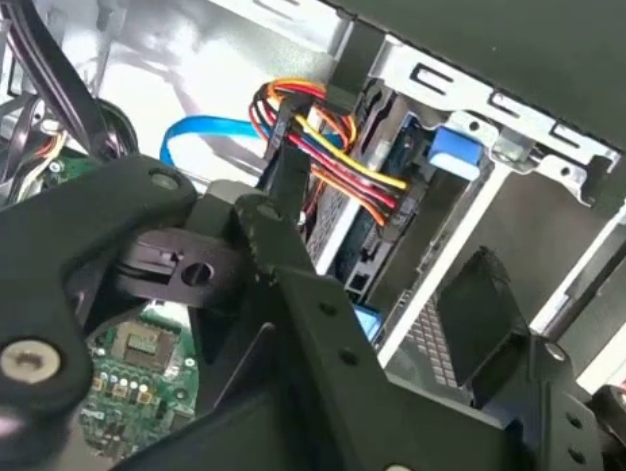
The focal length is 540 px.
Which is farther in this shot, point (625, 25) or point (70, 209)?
point (625, 25)

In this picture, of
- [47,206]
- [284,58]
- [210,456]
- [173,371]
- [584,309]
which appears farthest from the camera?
[173,371]

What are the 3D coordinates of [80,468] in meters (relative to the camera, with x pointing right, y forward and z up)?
(-0.027, 0.062, -0.027)

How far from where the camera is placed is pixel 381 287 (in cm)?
20.1

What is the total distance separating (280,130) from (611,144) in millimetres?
103

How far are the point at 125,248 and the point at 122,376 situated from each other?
1.144 feet

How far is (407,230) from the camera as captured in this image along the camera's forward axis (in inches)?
7.48

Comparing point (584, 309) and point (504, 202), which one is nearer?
point (584, 309)

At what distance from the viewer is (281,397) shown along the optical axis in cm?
7.6

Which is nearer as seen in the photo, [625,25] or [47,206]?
[47,206]

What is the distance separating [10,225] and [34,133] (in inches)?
9.33

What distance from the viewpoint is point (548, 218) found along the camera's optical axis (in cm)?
23.9

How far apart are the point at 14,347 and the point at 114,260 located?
2.9 centimetres

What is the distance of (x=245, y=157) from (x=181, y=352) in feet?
0.50

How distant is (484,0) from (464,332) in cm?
8.5

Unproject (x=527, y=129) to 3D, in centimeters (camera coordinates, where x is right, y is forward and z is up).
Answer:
(6.4, 15.7, 3.2)

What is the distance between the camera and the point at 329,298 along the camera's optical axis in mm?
90

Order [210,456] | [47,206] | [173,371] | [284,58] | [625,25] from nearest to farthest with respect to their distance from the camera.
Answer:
[210,456], [47,206], [625,25], [284,58], [173,371]

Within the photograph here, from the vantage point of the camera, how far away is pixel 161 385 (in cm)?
40.8

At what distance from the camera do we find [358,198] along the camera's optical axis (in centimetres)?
18.1

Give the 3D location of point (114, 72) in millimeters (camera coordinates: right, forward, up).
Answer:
(-114, 321, 94)

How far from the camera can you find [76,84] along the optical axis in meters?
0.20

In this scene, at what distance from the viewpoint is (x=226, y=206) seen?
4.35 inches
